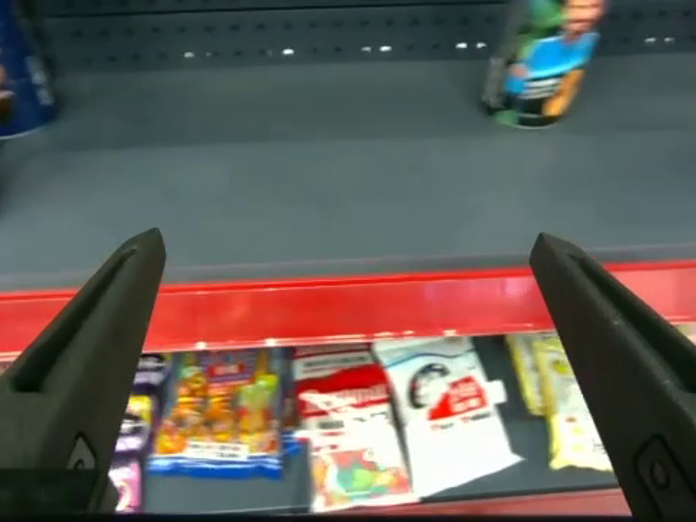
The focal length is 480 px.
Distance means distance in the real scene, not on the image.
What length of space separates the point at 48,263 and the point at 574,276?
10.76 inches

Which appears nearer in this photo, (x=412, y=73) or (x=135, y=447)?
(x=412, y=73)

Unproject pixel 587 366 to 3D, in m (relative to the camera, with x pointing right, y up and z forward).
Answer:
(0.053, -0.023, 0.108)

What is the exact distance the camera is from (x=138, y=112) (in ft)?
1.325

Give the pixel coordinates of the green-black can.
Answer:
(540,64)

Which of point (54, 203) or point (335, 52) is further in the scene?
point (335, 52)

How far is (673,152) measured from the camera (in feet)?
1.239

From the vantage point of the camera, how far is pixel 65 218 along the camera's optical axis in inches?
11.68

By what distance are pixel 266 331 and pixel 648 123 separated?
36.2cm

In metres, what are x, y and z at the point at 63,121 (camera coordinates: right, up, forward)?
(-0.243, 0.120, 0.392)

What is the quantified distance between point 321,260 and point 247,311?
0.051 metres

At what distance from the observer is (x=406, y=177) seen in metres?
0.342

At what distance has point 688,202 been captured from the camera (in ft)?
1.085

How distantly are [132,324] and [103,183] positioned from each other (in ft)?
0.870

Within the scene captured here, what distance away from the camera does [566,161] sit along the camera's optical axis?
1.192ft

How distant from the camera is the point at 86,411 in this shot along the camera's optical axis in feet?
0.261

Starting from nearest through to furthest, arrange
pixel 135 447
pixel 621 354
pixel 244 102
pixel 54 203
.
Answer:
pixel 621 354 → pixel 54 203 → pixel 244 102 → pixel 135 447

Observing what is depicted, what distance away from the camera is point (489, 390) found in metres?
0.649
